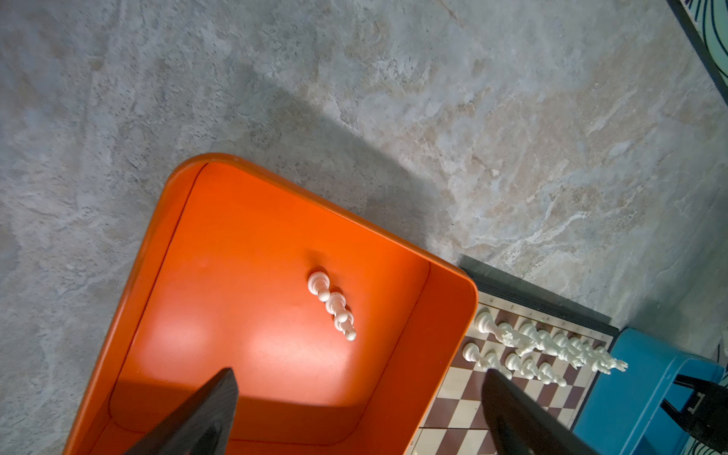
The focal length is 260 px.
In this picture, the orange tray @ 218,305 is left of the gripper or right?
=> left
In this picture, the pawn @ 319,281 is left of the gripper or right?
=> left
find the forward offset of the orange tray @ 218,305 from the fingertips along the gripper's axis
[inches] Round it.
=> about 3 inches
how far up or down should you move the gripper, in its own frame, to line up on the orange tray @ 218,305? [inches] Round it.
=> 1 inch down
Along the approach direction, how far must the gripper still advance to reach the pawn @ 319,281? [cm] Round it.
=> about 9 centimetres
